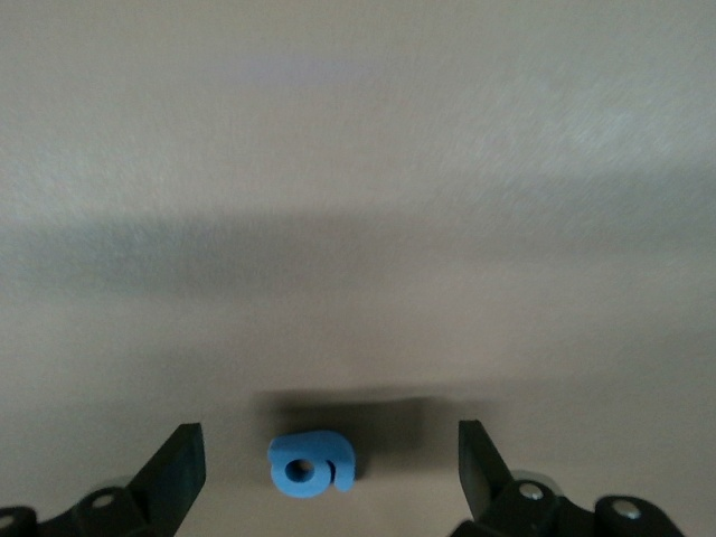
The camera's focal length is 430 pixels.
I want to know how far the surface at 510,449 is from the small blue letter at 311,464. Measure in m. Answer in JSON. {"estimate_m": 0.078}
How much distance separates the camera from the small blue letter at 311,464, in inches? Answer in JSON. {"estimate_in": 6.8}
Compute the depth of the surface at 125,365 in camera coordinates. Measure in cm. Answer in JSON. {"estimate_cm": 17.3}
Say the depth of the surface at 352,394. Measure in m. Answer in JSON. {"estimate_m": 0.169}
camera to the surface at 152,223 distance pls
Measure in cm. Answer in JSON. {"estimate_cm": 16.4}
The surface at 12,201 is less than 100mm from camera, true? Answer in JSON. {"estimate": false}
